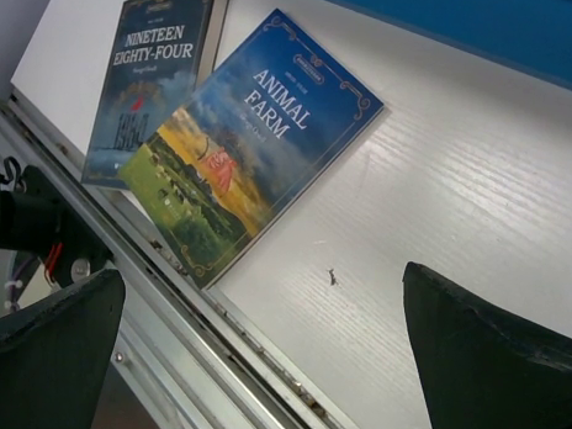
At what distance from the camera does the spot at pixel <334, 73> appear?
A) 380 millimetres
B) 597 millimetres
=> A
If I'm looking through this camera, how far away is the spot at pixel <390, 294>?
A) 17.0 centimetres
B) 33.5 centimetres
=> B
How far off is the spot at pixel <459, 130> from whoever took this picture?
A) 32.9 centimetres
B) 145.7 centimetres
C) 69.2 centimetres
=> A
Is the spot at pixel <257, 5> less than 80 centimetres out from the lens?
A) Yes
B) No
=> A
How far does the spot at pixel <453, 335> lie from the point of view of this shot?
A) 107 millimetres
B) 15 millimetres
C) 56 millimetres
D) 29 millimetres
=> A
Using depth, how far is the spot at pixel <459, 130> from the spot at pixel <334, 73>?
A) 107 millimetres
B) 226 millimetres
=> A
